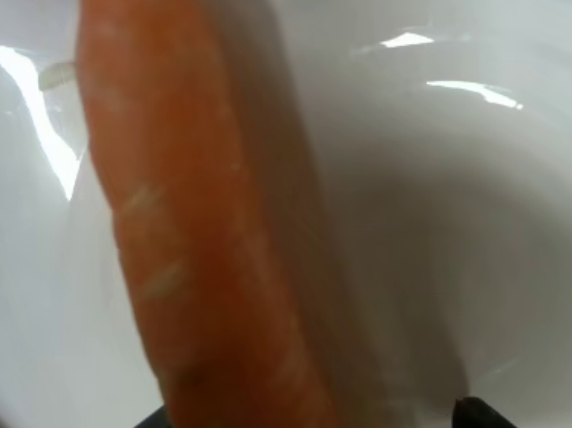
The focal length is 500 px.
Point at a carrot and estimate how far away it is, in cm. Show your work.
Location: (245, 393)
Endpoints: (124, 272), (265, 226)
Size in the image = sqrt((265 - 124)^2 + (272 - 226)^2) = 148 px
Physical size: about 2.2 cm
Depth = focal length * physical size / size in the image = 500 * 2.2 / 148 = 7.4 cm
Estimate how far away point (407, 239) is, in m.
0.084
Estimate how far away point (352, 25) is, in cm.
6.7
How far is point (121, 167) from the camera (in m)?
0.069
